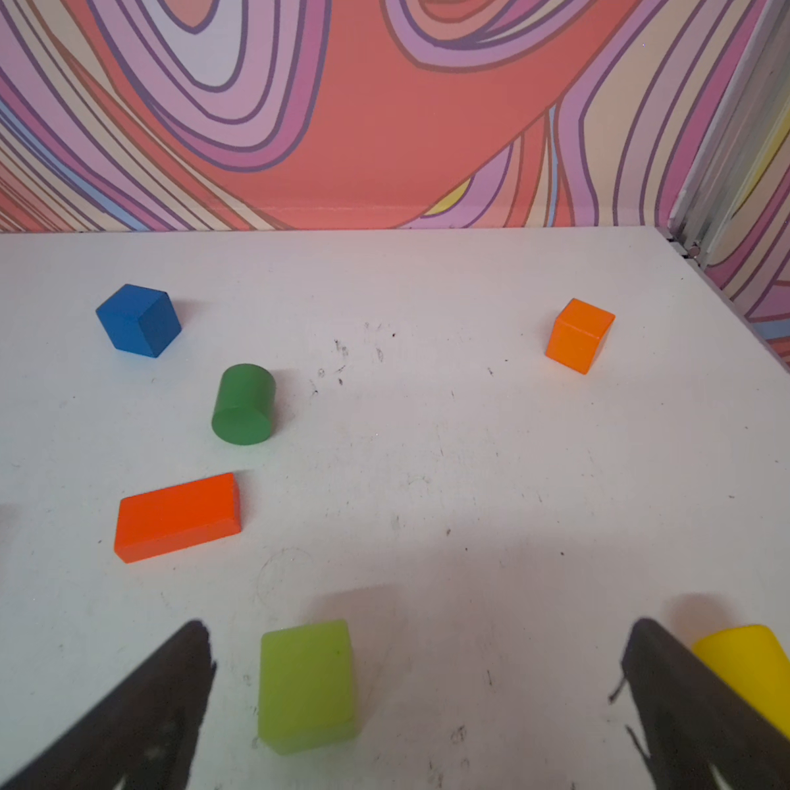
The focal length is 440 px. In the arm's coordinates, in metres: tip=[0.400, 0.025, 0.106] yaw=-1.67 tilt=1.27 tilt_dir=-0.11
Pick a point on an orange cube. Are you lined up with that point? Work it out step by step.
Orange cube: at (579, 335)
Going straight down, the gripper lands at: (404, 745)
Error right in the picture: about 0.104 m
Error up in the picture: about 0.194 m
Picture right, in the arm's axes = (cos(yaw), sin(yaw)) = (cos(-1.67), sin(-1.67)) = (-0.099, -0.995)
Picture up, in the arm's axes = (-sin(yaw), cos(yaw)) = (0.995, -0.099)
Move = error right * picture right + error up * picture up = 0.104 * (-0.099, -0.995) + 0.194 * (0.995, -0.099) = (0.183, -0.123) m
Goal = tip + move = (0.400, 0.025) + (0.183, -0.123) = (0.583, -0.098) m
Distance to move = sqrt(0.183^2 + (-0.123)^2) = 0.220 m
Lined up (within 0.02 m)? 0.220 >= 0.02, so no
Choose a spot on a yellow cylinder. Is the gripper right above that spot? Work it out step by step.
Yellow cylinder: at (763, 677)
Going straight down, the gripper lands at: (404, 745)
Error right in the picture: about 0.125 m
Error up in the picture: about 0.015 m
Picture right, in the arm's axes = (cos(yaw), sin(yaw)) = (cos(-1.67), sin(-1.67)) = (-0.099, -0.995)
Picture up, in the arm's axes = (-sin(yaw), cos(yaw)) = (0.995, -0.099)
Move = error right * picture right + error up * picture up = 0.125 * (-0.099, -0.995) + 0.015 * (0.995, -0.099) = (0.003, -0.126) m
Goal = tip + move = (0.400, 0.025) + (0.003, -0.126) = (0.403, -0.101) m
Distance to move = sqrt(0.003^2 + (-0.126)^2) = 0.126 m
Lined up (within 0.02 m)? 0.126 >= 0.02, so no
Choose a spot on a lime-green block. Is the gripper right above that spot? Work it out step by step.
Lime-green block: at (305, 684)
Going straight down, the gripper lands at: (404, 745)
Error right in the picture: about -0.034 m
Error up in the picture: about 0.010 m
Picture right, in the arm's axes = (cos(yaw), sin(yaw)) = (cos(-1.67), sin(-1.67)) = (-0.099, -0.995)
Picture up, in the arm's axes = (-sin(yaw), cos(yaw)) = (0.995, -0.099)
Move = error right * picture right + error up * picture up = -0.034 * (-0.099, -0.995) + 0.010 * (0.995, -0.099) = (0.013, 0.033) m
Goal = tip + move = (0.400, 0.025) + (0.013, 0.033) = (0.413, 0.058) m
Distance to move = sqrt(0.013^2 + 0.033^2) = 0.035 m
Lined up (within 0.02 m)? 0.035 >= 0.02, so no
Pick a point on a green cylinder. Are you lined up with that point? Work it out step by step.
Green cylinder: at (245, 402)
Going straight down, the gripper lands at: (404, 745)
Error right in the picture: about -0.088 m
Error up in the picture: about 0.130 m
Picture right, in the arm's axes = (cos(yaw), sin(yaw)) = (cos(-1.67), sin(-1.67)) = (-0.099, -0.995)
Picture up, in the arm's axes = (-sin(yaw), cos(yaw)) = (0.995, -0.099)
Move = error right * picture right + error up * picture up = -0.088 * (-0.099, -0.995) + 0.130 * (0.995, -0.099) = (0.138, 0.075) m
Goal = tip + move = (0.400, 0.025) + (0.138, 0.075) = (0.538, 0.100) m
Distance to move = sqrt(0.138^2 + 0.075^2) = 0.157 m
Lined up (within 0.02 m)? 0.157 >= 0.02, so no
